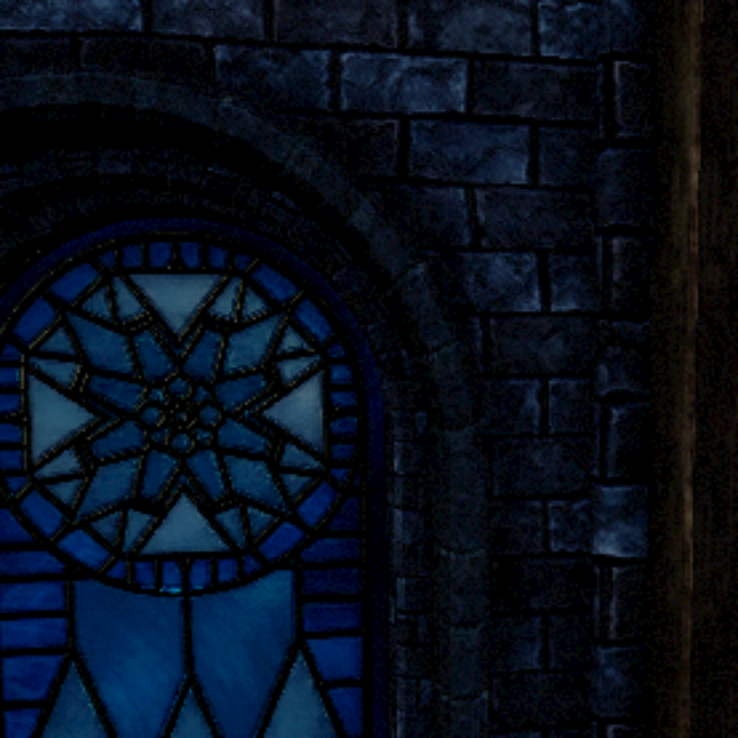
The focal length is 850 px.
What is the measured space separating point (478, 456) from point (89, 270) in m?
1.41

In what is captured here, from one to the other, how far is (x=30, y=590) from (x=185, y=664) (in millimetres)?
536

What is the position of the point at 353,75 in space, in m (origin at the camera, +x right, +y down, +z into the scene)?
(-0.03, -0.81, 2.41)

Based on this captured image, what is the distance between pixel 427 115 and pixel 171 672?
1.96 metres

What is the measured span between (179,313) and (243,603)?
0.97 m

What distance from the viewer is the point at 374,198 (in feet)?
7.20

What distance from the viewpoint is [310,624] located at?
2934 millimetres

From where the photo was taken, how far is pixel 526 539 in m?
2.49

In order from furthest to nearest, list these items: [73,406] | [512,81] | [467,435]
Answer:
[73,406] > [512,81] > [467,435]

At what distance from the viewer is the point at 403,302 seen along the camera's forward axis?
218 centimetres

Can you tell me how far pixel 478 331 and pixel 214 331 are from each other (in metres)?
0.90

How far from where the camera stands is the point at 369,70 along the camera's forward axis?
241cm

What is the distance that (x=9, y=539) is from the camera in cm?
293

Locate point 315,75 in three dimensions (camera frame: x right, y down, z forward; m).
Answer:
(-0.13, -0.80, 2.42)

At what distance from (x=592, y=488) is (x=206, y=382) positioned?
1282mm

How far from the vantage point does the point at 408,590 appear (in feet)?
8.03

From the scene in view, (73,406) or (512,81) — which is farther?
(73,406)

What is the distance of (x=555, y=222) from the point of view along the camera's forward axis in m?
2.43

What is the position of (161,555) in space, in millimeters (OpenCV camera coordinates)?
(-644, 607, 2927)

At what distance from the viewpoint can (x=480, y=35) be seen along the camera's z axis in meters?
2.40

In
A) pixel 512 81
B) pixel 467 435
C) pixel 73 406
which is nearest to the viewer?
pixel 467 435

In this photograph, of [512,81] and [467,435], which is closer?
[467,435]
